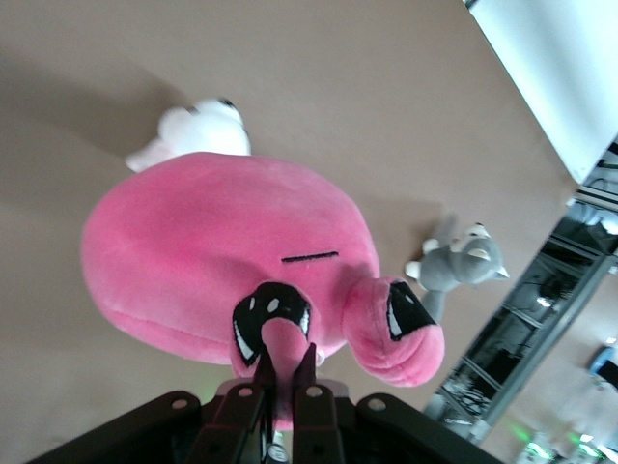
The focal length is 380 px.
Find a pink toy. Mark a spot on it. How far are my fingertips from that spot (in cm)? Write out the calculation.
Where the fingertips would meet: at (288, 377), depth ≈ 16.4 cm
Pink toy: at (223, 243), depth ≈ 18.7 cm
Forward = object depth - fingertip depth = 18.7 - 16.4 = 2.3 cm
Right of the fingertips ≈ -3.4 cm
Down from the fingertips ≈ -5.9 cm
Straight-line distance = √(forward² + right² + down²) = √(2.3² + (-3.4)² + (-5.9)²) = 7.2 cm
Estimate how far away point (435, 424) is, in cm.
10.1
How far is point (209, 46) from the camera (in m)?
0.507
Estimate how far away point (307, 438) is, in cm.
8.9
